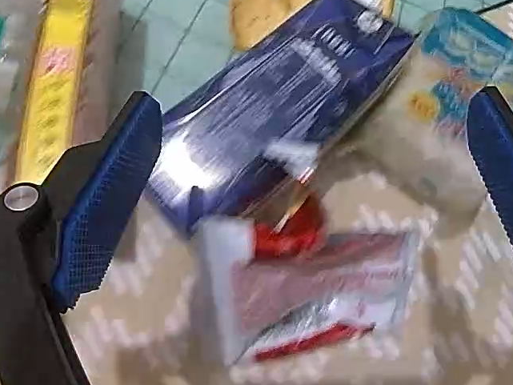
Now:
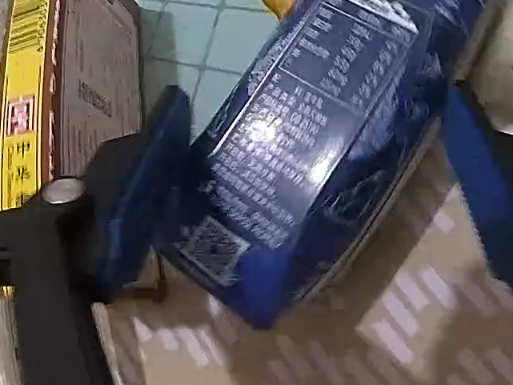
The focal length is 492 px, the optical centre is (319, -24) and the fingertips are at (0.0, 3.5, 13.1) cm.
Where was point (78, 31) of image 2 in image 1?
[102, 13]
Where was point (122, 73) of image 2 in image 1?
[107, 55]
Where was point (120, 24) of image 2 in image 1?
[113, 16]
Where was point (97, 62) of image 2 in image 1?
[103, 41]
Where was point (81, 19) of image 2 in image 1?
[104, 4]
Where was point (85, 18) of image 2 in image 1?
[105, 4]
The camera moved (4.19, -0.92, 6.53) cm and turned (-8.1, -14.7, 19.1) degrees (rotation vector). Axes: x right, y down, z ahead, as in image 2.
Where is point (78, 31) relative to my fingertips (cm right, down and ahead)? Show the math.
Match in image 1: (102, 13)
Lens distortion: noticeable, but triangulation still works here
Corrected for the turn = (102, 13) rotated by (8.1, 14.7, -19.1) degrees = (250, -12)
Parallax in x = 250 - 78 = 172 px
Pixels from centre = 250 - 319 = -69 px
Depth = (focal length · move right - pixels from centre · move ahead) / parallax = (492 · 4.19 - (-69) · 6.53) / 172 = (2061.48 - (-450.57)) / 172 = 2512.05 / 172 = 14.6 cm
Right of the camera ≈ -7.9 cm
Down from the camera ≈ 1.8 cm
From the fingertips = (right, down, depth) - fingertips = (-7.9, 1.8, 14.6) - (0.0, 3.5, 13.1) = (-7.9, -1.7, 1.5) cm
Is that point where the fingertips would close? no
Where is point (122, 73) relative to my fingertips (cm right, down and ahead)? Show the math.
Match in image 1: (107, 55)
Lens distortion: noticeable, but triangulation still works here
Corrected for the turn = (107, 55) rotated by (8.1, 14.7, -19.1) degrees = (268, 22)
Parallax in x = 268 - 122 = 146 px
Pixels from centre = 268 - 319 = -51 px
Depth = (focal length · move right - pixels from centre · move ahead) / parallax = (492 · 4.19 - (-51) · 6.53) / 146 = (2061.48 - (-333.03)) / 146 = 2394.51 / 146 = 16.4 cm
Right of the camera ≈ -7.1 cm
Down from the camera ≈ 3.5 cm
From the fingertips = (right, down, depth) - fingertips = (-7.1, 3.5, 16.4) - (0.0, 3.5, 13.1) = (-7.1, 0.0, 3.3) cm
Is that point where the fingertips would close? no
